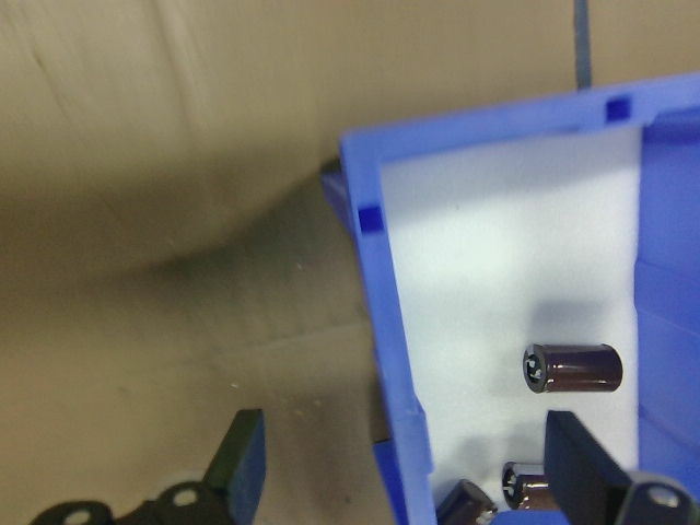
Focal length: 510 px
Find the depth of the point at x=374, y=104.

29.7 cm.

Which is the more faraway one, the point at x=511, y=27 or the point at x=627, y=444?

The point at x=627, y=444.

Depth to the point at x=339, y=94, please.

29.3 cm.

